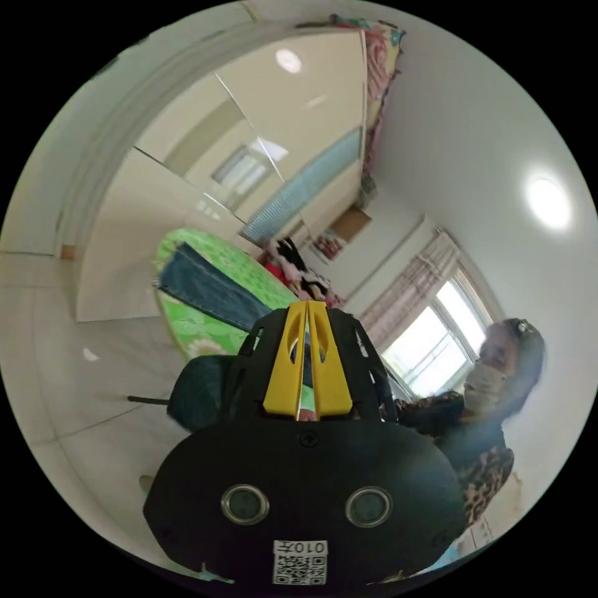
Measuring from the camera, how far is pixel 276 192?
1.239 metres

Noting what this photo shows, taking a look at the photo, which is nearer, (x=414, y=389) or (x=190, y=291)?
(x=190, y=291)

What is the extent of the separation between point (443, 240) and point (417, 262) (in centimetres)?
70.0

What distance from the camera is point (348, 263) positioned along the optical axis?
2.814m

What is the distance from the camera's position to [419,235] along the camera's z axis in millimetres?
2448

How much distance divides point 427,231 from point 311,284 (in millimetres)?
2259

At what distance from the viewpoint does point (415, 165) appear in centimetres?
163.5

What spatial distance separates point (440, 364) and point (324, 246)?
3.157m

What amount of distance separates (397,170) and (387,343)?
9.058 feet

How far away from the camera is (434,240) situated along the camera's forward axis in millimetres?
2341

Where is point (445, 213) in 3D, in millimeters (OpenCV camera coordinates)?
(2229, -1414, 1937)

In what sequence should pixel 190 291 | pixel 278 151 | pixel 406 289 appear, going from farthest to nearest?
pixel 406 289 → pixel 278 151 → pixel 190 291

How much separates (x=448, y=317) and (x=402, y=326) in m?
1.142

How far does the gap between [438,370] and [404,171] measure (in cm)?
354.7

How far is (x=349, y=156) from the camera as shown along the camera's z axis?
1.394 m

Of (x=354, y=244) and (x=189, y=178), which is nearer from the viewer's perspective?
(x=189, y=178)

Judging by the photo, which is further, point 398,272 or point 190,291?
point 398,272

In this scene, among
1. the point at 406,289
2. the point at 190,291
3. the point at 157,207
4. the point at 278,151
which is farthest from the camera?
the point at 406,289

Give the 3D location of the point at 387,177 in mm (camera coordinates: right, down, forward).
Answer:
(1469, -2164, 2292)

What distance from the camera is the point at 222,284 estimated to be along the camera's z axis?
0.573 meters

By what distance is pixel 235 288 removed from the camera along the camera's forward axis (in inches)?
24.97

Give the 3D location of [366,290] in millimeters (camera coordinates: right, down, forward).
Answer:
(1048, -234, 2699)

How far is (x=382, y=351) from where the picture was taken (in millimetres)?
2634
